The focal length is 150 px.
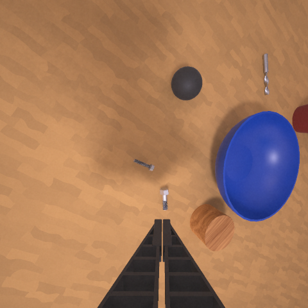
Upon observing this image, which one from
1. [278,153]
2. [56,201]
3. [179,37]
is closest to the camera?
[56,201]

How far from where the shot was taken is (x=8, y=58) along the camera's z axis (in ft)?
0.543

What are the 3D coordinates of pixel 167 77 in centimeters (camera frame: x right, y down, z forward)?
(2.1, -11.2, 22.0)

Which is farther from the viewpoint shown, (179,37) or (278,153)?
(278,153)

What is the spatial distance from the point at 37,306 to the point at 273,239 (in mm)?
444

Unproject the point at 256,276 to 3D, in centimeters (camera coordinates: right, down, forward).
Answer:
(23.4, 27.8, 32.9)

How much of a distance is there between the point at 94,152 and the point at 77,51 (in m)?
0.121

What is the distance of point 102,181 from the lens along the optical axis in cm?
20.6

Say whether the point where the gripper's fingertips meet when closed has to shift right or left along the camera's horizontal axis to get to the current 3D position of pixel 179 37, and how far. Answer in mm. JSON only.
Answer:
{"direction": "right", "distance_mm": 29}

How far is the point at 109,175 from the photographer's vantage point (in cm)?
20.8

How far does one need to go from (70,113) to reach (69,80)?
3.8cm

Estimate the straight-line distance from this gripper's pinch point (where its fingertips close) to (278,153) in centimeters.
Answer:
27.1

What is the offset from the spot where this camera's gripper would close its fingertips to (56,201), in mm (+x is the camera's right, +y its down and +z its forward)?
(-126, -12, 45)

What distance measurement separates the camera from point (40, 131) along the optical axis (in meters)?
0.180

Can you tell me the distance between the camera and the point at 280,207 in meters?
0.247

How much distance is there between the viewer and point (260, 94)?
281 mm

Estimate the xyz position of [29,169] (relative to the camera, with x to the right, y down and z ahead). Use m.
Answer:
(-0.140, 0.017, 0.180)

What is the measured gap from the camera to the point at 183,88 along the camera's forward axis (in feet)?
0.629

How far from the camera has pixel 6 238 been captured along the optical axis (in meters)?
0.180

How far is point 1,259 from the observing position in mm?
180

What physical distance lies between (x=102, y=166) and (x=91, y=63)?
0.419ft

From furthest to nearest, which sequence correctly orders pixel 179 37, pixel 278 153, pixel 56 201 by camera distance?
pixel 278 153, pixel 179 37, pixel 56 201

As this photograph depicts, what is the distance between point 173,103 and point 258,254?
0.376m

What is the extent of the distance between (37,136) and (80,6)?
0.156 meters
